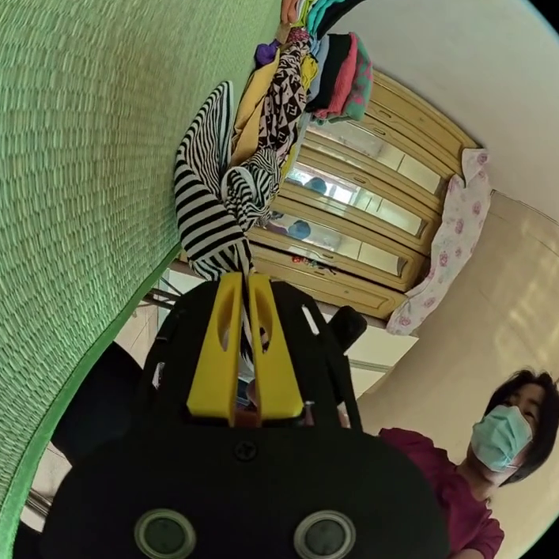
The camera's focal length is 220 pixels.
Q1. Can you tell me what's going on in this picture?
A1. A black gripper with yellow jaws is at a piece of striped fabric beside a green woven mat, with a pile of clothes, a wooden cabinet and a person in a face mask in the room.

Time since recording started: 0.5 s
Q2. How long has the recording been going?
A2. It has been going for 0.5 s.

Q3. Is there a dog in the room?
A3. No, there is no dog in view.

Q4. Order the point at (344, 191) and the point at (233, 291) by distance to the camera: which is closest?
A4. The point at (233, 291).

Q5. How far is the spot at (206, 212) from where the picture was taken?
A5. 0.15 m.

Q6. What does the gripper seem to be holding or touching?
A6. Black-and-white striped fabric

